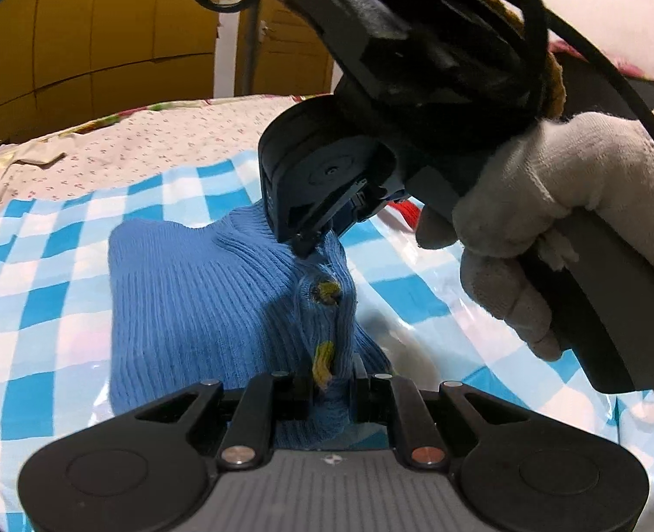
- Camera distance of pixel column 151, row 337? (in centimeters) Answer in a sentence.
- The depth of pixel column 151, row 337 is 17.0 cm.
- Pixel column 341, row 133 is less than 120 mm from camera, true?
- Yes
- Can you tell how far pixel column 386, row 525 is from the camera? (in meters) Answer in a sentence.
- Pixel column 386, row 525 sits 0.039 m from the camera.
